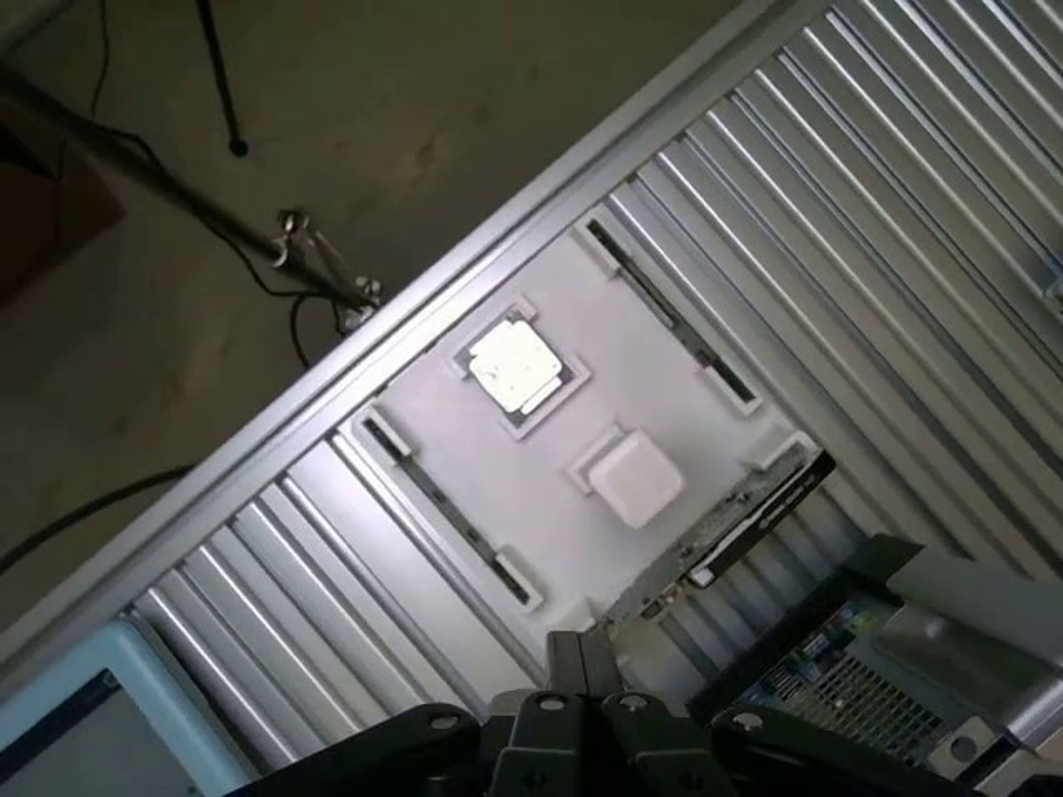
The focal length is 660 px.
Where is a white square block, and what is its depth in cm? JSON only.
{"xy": [631, 479], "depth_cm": 24.0}
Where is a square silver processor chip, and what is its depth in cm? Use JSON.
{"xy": [519, 366], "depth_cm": 37.2}
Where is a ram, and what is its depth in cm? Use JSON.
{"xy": [447, 505], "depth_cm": 37.4}
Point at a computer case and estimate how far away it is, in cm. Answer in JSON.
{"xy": [904, 655], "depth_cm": 29.9}
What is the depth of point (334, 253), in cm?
130.5
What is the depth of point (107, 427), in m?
1.272
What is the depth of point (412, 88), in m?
1.301
